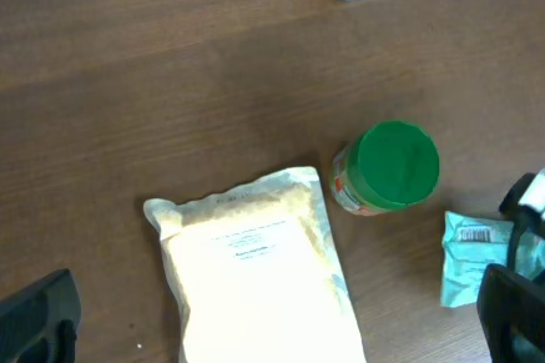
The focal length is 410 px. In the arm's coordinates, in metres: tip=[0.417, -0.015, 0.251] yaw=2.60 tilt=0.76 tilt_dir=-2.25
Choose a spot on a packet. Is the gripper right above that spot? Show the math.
Packet: pixel (251, 260)
Where the gripper would land: (239, 275)
Offset right in the image ≈ 0.009 m
Offset up in the image ≈ 0.012 m
Image right, in the arm's axes = (cos(yaw), sin(yaw)) = (cos(2.60), sin(2.60)) = (-0.857, 0.516)
Image up, in the arm's axes = (-sin(yaw), cos(yaw)) = (-0.516, -0.857)
Move = offset right × image right + offset up × image up = 0.009 × (-0.857, 0.516) + 0.012 × (-0.516, -0.857) = (-0.014, -0.006) m
New position = tip + move = (0.417, -0.015) + (-0.014, -0.006) = (0.403, -0.021) m
Length of the move = √((-0.014)² + (-0.006)²) = 0.015 m
Lined up (within 0.02 m)? 0.015 < 0.02, so yes
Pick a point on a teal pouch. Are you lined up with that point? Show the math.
Teal pouch: pixel (475, 237)
Where the gripper would land: (239, 275)
Offset right in the image ≈ 0.211 m
Offset up in the image ≈ 0.034 m
Image right, in the arm's axes = (cos(yaw), sin(yaw)) = (cos(2.60), sin(2.60)) = (-0.857, 0.516)
Image up, in the arm's axes = (-sin(yaw), cos(yaw)) = (-0.516, -0.857)
Move = offset right × image right + offset up × image up = 0.211 × (-0.857, 0.516) + 0.034 × (-0.516, -0.857) = (-0.198, 0.080) m
New position = tip + move = (0.417, -0.015) + (-0.198, 0.080) = (0.219, 0.065) m
Length of the move = √((-0.198)² + 0.080²) = 0.214 m
Lined up (within 0.02 m)? 0.214 ≥ 0.02, so no
